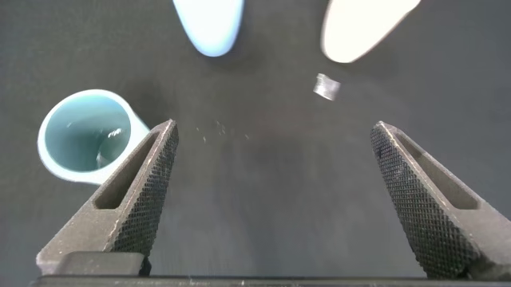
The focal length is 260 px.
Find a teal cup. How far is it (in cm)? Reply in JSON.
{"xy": [80, 136], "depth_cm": 23.9}
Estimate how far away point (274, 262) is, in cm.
26.7
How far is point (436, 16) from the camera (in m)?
0.371
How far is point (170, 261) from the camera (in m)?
0.263
